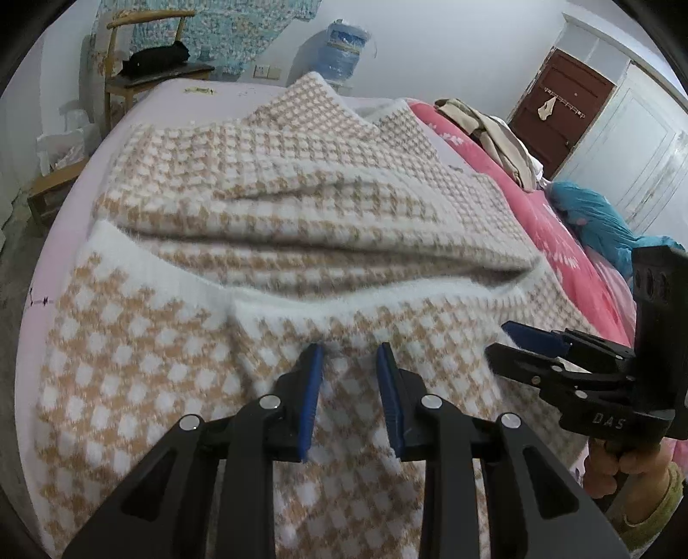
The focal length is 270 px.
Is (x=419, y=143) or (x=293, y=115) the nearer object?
(x=293, y=115)

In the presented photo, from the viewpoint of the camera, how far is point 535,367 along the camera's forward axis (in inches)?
4.72

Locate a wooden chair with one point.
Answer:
(149, 18)

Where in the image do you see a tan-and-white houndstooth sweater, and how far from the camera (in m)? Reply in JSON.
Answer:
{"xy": [300, 193], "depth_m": 0.166}

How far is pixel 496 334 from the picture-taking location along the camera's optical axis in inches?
6.37

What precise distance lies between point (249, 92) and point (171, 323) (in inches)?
18.57

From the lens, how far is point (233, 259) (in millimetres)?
129

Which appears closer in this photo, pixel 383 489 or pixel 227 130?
pixel 383 489

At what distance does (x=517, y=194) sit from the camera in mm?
418

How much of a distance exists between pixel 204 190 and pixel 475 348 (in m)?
0.189

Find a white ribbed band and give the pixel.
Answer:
[345, 307]

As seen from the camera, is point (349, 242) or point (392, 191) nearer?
point (349, 242)

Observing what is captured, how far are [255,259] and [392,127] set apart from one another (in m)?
0.292

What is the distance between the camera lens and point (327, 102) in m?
0.272

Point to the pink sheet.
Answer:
[64,267]

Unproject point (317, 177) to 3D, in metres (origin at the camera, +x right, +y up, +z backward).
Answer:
(-0.018, 0.075, -0.165)

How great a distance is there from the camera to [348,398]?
11.0 centimetres

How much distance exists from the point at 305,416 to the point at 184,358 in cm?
6.3

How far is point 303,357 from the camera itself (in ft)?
0.339

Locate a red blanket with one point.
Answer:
(537, 206)

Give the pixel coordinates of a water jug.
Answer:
(344, 47)

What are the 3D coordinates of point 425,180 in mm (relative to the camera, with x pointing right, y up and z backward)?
(89, 118, -260)

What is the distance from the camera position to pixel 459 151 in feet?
1.567
